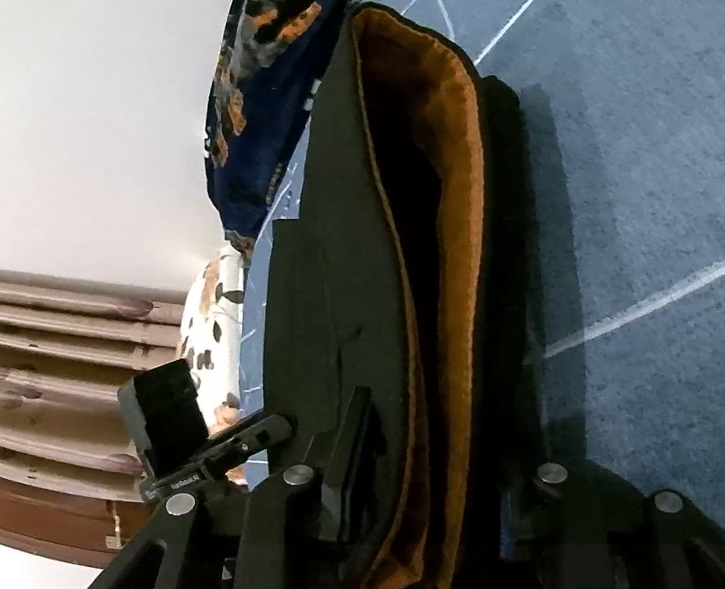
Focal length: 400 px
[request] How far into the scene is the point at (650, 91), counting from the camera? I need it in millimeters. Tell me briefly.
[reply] The distance from the camera to the point at (650, 91) is 71mm.
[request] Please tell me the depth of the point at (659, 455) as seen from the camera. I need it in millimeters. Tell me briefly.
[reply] In camera coordinates, the point at (659, 455) has a depth of 63mm.
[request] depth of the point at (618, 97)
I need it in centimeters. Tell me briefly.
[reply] Seen from the camera, the point at (618, 97) lies at a depth of 8.1cm.
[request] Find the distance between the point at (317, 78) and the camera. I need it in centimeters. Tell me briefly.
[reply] The camera sees the point at (317, 78) at a depth of 45.7cm.
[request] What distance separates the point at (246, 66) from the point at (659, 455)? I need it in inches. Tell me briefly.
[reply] distance from the point at (246, 66) to the point at (659, 455) is roughly 22.0in
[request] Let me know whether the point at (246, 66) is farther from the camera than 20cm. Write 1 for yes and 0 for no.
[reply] 1
